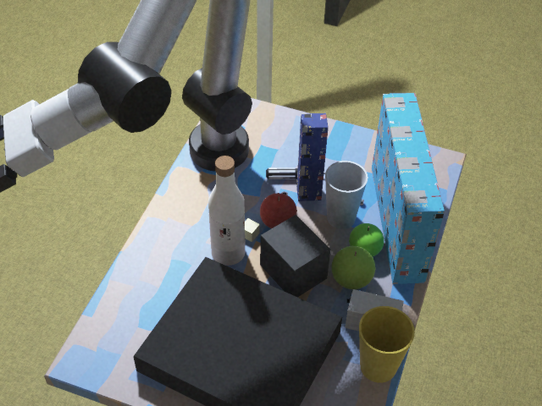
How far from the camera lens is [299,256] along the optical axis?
1.367 m

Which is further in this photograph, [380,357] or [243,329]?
[243,329]

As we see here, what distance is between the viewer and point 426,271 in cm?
141.6

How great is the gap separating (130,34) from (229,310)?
47.2cm

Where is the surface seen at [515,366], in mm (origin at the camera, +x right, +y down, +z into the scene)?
(695, 466, 2372)

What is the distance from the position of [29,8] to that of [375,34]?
55.78 inches

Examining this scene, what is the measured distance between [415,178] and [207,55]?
1.382 ft

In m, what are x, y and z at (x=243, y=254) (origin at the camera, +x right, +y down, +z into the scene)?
(-0.048, 0.090, 1.465)

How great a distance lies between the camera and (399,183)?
4.439ft

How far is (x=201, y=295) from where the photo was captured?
4.464 feet

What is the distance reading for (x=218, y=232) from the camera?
139.4cm

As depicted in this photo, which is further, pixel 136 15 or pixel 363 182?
pixel 363 182

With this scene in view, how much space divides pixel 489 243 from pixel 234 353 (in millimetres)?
1566

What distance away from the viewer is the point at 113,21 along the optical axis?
3.368 meters

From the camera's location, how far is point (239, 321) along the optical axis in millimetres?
1329

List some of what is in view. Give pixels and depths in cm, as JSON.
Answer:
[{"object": "bottle", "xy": [226, 215], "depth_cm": 135.5}, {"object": "screwdriver", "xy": [282, 173], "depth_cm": 157.9}]

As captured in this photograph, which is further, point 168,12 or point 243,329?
point 243,329

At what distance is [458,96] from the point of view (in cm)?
310.8
